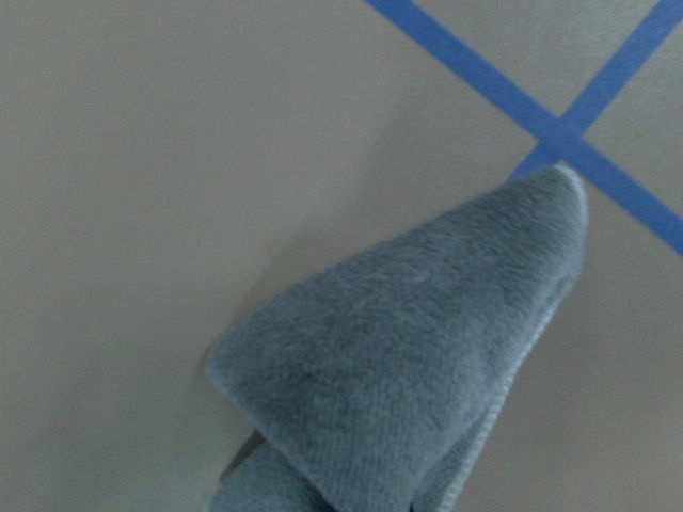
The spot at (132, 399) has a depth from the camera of 203 mm.
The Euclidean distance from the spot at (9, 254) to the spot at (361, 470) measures 165 mm.
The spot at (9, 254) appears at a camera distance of 201 mm.
